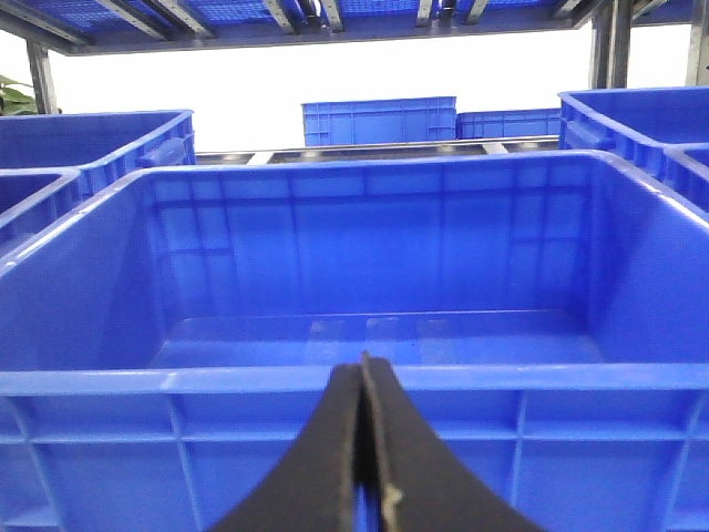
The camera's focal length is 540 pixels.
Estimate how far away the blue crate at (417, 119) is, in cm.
143.0
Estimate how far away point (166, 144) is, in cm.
68.3
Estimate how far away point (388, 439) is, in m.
0.08
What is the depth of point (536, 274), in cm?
51.5
